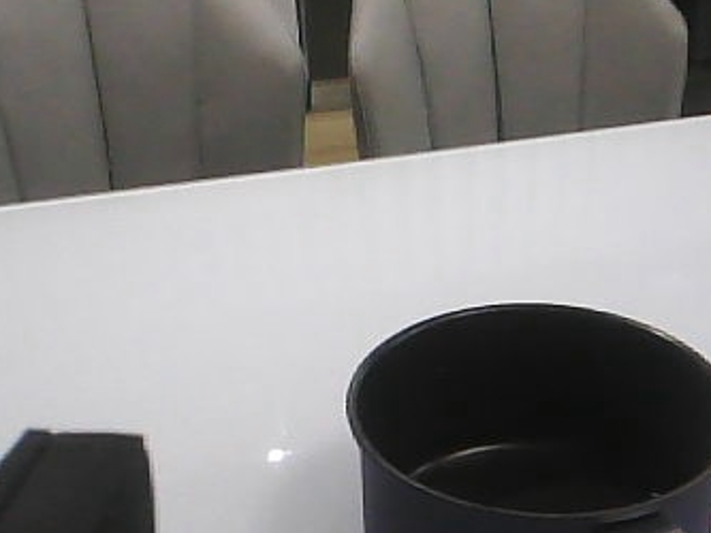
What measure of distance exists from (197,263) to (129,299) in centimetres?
6.8

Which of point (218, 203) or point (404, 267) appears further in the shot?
point (218, 203)

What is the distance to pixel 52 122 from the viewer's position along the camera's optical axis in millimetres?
1347

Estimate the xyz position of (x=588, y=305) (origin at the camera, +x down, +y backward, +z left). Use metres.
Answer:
(0.027, -0.709, -0.160)

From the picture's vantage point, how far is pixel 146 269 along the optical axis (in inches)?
31.06

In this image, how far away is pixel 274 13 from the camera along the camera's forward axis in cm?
133.4

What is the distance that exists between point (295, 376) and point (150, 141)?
2.656ft

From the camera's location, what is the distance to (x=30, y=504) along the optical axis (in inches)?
3.74

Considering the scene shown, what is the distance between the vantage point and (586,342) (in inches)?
20.18

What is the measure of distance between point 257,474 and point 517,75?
101.7 centimetres

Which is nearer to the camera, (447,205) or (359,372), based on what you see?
(359,372)

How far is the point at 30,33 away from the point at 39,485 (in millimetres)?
1311

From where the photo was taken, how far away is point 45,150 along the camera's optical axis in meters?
1.349

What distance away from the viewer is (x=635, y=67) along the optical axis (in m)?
1.404

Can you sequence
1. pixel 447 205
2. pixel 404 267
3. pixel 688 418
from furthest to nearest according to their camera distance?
1. pixel 447 205
2. pixel 404 267
3. pixel 688 418

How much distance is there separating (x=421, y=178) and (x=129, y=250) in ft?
0.875

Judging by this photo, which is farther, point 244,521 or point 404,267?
point 404,267

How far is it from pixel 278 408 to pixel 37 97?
0.850 m

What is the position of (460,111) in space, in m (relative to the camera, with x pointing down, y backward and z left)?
(-0.215, -1.442, -0.145)

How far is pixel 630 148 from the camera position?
980mm

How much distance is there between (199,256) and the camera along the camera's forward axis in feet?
2.638

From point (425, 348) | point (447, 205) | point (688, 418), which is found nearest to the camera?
point (688, 418)

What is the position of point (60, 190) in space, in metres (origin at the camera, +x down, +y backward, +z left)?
(-0.096, -1.368, 0.372)
